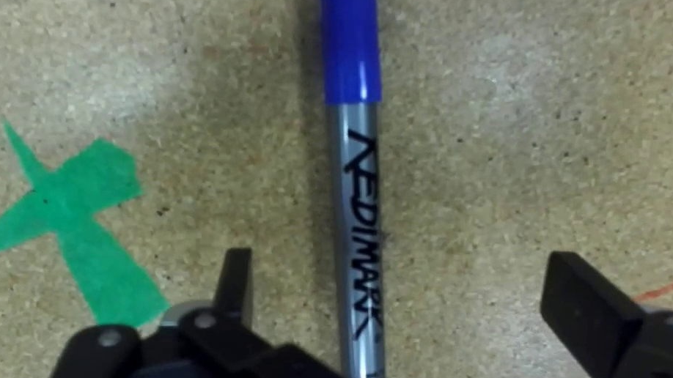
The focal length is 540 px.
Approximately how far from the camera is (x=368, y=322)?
0.172 meters

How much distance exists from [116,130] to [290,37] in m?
0.060

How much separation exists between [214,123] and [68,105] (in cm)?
4.3

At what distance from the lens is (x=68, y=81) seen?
6.17 inches

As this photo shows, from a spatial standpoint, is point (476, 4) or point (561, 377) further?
point (561, 377)

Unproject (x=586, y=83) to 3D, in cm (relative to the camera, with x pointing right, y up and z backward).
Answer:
(8.3, 3.5, -18.5)

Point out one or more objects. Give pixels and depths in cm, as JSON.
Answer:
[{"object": "marker", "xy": [354, 180], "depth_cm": 16.5}]

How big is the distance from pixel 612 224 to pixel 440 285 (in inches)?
2.54

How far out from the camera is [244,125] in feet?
0.548

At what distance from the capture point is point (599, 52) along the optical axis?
0.185 metres

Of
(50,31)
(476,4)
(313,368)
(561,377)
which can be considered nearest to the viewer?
(313,368)

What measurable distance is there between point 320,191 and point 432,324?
0.062 meters

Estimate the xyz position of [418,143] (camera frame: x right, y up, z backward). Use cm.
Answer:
(2.6, 1.5, -17.8)

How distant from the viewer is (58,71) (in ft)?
0.511

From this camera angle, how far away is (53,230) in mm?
161

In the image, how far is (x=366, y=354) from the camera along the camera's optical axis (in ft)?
0.568

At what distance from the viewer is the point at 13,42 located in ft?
0.502

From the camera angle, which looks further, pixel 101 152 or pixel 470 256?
pixel 470 256
